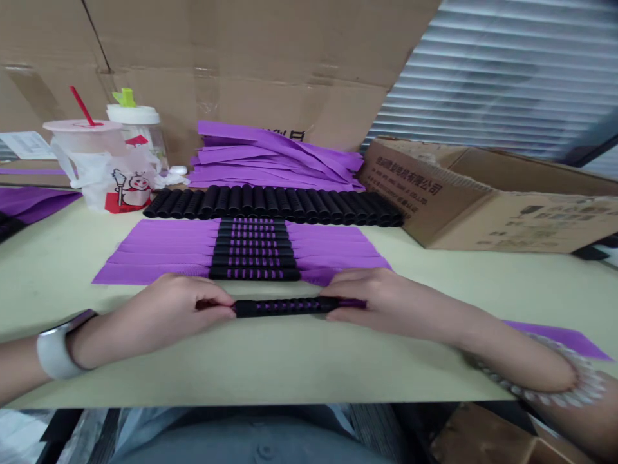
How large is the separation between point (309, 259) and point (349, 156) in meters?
0.416

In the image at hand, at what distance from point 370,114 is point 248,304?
595 millimetres

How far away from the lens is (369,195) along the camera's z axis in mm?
505

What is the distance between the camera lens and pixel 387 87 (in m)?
0.480

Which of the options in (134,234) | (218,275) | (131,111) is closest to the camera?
(218,275)

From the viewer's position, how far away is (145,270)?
0.695 feet

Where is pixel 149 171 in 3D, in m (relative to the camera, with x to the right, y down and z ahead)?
(-0.272, -0.141, 0.293)

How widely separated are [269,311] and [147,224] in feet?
0.892

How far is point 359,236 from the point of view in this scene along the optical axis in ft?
1.317

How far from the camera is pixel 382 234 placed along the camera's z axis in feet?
1.416

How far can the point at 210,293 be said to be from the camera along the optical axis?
0.574ft

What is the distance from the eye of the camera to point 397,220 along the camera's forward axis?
1.493 ft

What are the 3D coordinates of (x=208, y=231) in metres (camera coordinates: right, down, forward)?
(-0.157, -0.001, 0.294)

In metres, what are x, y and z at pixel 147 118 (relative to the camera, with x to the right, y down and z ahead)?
(-0.292, -0.282, 0.309)

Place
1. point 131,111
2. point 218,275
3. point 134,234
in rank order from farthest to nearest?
point 131,111 > point 134,234 > point 218,275

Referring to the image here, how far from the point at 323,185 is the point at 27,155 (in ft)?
2.556

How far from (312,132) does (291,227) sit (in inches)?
13.94

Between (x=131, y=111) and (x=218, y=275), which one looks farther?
(x=131, y=111)

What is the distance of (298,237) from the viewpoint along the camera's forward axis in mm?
340

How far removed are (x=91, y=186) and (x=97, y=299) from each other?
0.765ft

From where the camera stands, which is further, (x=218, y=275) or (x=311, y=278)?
(x=311, y=278)

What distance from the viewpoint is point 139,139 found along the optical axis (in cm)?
29.4
